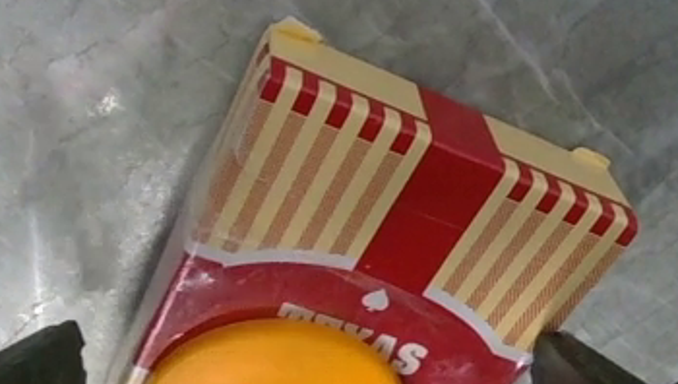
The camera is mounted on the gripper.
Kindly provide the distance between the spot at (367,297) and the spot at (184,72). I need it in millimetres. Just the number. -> 47
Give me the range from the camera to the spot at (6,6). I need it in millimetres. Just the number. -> 130
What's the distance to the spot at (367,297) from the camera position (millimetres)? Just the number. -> 138
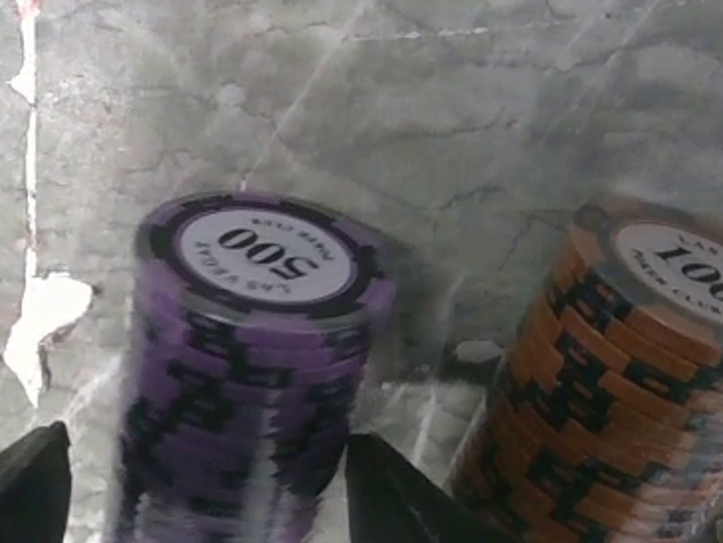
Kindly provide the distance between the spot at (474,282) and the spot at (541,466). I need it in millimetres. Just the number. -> 37
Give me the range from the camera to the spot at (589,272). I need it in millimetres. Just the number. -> 125
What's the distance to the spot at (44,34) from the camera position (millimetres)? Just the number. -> 133
